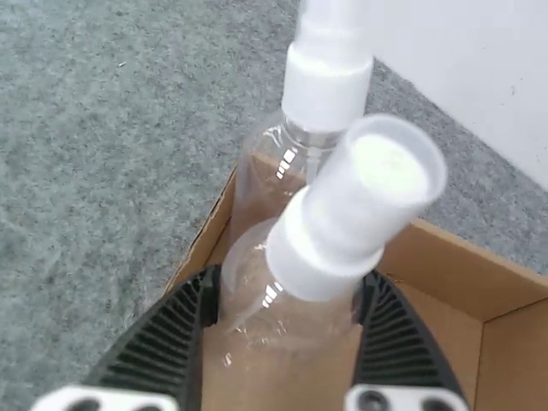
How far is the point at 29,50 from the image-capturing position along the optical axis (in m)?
0.25

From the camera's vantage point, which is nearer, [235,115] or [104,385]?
[104,385]

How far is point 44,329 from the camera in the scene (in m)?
0.19

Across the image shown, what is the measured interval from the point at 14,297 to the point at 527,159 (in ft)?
1.16

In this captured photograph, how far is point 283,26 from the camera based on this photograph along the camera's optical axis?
12.97 inches

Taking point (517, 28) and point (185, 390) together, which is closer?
point (185, 390)

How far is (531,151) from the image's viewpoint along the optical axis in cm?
29.8

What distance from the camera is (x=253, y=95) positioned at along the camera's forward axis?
0.29 metres

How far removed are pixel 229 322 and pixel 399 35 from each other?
0.943 ft

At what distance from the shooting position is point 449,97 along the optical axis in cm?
31.9

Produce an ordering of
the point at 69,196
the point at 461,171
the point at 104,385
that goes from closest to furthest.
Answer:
1. the point at 104,385
2. the point at 69,196
3. the point at 461,171

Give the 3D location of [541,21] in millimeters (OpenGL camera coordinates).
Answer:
(171, 115, -244)

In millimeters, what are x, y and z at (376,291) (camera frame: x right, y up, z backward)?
(31, -26, -114)

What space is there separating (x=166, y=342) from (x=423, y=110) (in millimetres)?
301

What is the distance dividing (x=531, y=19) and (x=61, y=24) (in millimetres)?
311

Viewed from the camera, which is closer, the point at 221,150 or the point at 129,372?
the point at 129,372

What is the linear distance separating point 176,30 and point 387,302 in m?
0.26

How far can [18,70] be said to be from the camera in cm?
24.5

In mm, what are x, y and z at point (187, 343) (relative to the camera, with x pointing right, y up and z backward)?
(-20, -34, -93)

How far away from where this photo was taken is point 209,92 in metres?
0.27

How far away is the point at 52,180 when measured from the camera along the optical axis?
221 mm

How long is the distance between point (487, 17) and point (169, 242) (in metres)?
0.26

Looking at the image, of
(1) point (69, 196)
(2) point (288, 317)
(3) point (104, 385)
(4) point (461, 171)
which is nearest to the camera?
(3) point (104, 385)
